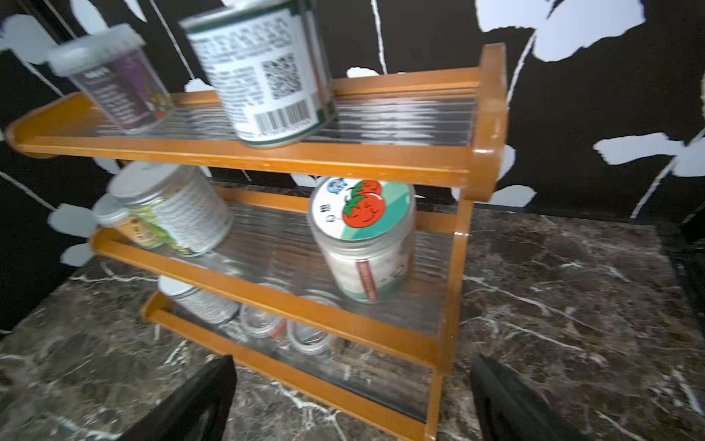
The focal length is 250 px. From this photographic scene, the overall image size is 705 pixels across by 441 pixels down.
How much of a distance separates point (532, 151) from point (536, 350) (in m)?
0.277

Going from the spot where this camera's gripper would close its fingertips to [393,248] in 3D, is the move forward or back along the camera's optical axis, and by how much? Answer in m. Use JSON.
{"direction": "forward", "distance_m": 0.082}

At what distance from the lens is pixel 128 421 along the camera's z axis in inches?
13.96

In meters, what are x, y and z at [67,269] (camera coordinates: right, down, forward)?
(-0.711, 0.101, 0.620)

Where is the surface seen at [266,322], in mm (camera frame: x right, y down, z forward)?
(-108, 116, 322)

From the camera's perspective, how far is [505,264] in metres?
0.387

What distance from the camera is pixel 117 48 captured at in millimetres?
201

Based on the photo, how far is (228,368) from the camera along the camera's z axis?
0.091 m

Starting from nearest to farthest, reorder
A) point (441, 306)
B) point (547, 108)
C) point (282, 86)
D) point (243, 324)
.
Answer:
1. point (282, 86)
2. point (441, 306)
3. point (243, 324)
4. point (547, 108)

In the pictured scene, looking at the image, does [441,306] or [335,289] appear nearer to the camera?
[441,306]

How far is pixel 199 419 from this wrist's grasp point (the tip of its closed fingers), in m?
0.051

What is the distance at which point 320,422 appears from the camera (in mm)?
309

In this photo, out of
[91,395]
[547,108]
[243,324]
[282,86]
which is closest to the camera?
[282,86]

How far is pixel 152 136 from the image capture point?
0.219 meters

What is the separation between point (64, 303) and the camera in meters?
0.534

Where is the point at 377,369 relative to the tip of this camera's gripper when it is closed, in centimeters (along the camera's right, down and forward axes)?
(3.7, 12.8, 23.6)

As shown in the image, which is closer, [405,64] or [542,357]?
[542,357]

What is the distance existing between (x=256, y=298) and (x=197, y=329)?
0.755 feet

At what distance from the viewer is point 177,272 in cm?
29.6

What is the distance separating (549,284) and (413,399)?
0.811 ft

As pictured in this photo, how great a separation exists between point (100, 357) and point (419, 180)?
610mm

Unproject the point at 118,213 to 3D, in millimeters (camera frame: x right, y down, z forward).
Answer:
(-274, -15, 291)

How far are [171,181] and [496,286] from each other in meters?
0.438

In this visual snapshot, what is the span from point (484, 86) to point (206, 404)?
16.0cm

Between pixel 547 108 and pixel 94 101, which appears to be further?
pixel 547 108

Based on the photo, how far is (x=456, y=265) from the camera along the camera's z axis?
0.207 metres

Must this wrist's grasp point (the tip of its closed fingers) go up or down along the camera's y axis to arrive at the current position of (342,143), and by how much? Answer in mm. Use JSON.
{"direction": "up", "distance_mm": 95}
